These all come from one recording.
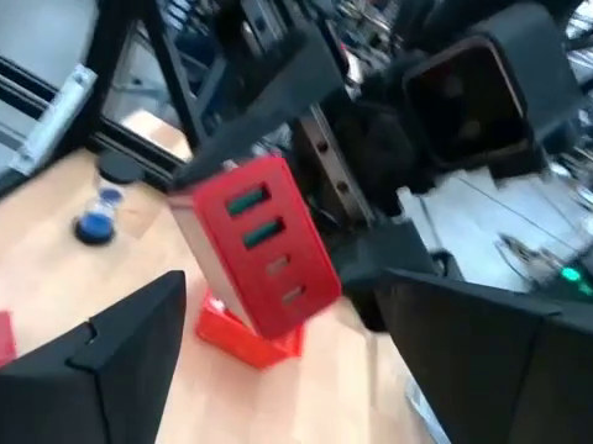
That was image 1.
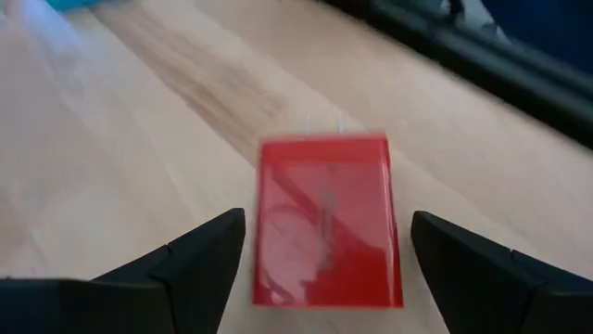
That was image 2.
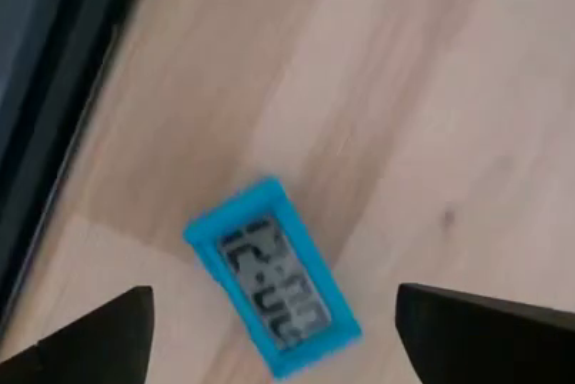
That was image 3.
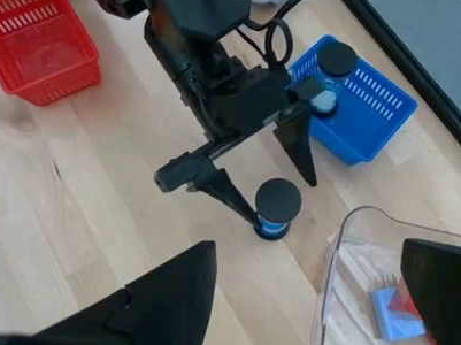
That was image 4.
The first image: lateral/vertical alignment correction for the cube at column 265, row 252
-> 0.7 centimetres left / 1.2 centimetres up
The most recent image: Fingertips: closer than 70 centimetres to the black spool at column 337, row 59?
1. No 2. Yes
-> 2.
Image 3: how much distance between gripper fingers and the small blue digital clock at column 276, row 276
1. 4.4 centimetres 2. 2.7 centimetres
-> 1.
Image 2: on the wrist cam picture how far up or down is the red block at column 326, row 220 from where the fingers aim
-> 0.9 centimetres up
